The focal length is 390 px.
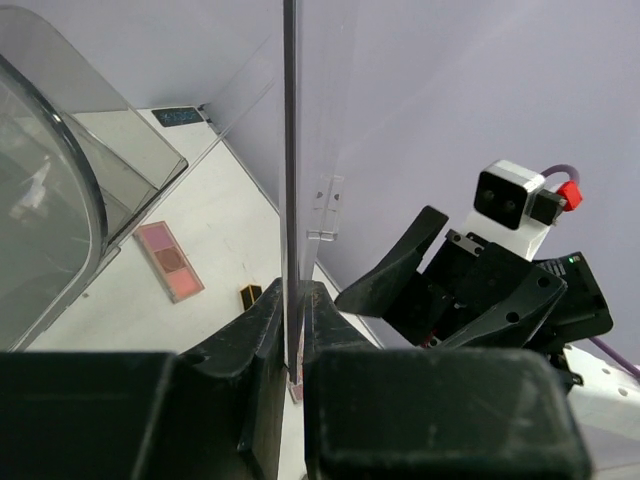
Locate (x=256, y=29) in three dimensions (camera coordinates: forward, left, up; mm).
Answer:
(627, 90, 345)

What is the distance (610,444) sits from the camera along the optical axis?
645 mm

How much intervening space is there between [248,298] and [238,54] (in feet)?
1.368

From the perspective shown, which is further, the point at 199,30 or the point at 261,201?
the point at 261,201

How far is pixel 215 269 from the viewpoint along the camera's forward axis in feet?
1.793

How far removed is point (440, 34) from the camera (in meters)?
0.597

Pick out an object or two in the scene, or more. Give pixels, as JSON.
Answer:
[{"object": "lid panel", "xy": [290, 150]}]

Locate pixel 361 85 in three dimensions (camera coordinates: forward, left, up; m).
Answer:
(0.664, -0.083, 0.268)

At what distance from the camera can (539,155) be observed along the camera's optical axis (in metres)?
0.604

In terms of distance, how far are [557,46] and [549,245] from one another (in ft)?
0.970

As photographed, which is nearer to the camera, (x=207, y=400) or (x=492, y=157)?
(x=207, y=400)

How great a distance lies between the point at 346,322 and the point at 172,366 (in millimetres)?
64

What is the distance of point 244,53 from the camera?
679 mm

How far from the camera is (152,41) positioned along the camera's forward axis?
48.7cm

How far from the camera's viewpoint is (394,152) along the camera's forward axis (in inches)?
26.89

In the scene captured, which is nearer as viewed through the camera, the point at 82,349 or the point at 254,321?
the point at 254,321

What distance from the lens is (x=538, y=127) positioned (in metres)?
0.591

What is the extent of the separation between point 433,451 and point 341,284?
0.784m
